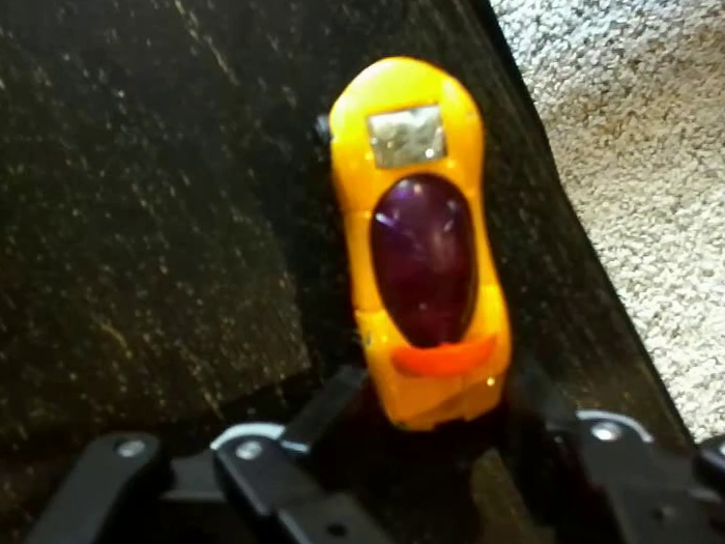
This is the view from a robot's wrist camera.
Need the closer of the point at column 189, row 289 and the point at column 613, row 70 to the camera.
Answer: The point at column 189, row 289.
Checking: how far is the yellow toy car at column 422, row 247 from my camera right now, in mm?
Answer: 142 mm.
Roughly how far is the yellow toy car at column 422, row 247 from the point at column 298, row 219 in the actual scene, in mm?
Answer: 40 mm.
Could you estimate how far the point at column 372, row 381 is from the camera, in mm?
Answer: 152 mm.
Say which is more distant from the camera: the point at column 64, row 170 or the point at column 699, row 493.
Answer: The point at column 64, row 170.
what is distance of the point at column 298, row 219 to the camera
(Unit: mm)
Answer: 172 mm.
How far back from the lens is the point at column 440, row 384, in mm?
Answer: 148 mm.
